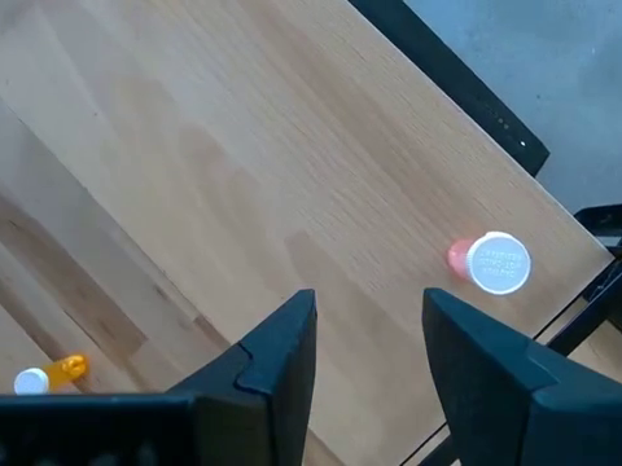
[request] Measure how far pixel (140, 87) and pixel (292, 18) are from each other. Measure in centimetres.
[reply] 10.2
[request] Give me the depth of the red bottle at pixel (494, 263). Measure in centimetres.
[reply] 17.7
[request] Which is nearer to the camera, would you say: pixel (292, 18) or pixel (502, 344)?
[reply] pixel (502, 344)
